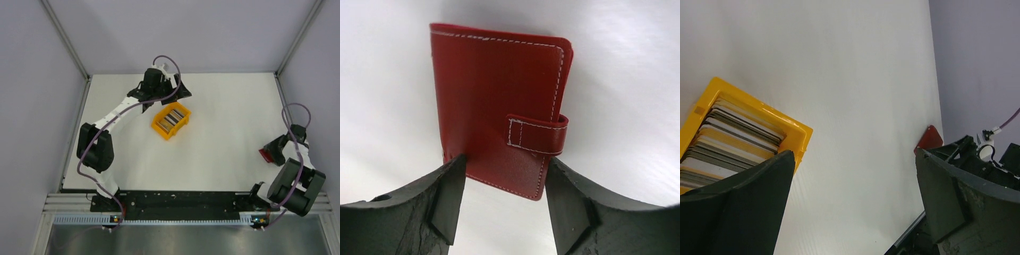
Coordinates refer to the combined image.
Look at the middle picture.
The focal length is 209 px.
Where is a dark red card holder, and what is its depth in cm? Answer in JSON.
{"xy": [494, 96], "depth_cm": 11.7}
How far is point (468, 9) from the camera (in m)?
0.111
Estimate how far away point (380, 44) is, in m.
0.131
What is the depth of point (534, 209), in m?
0.177
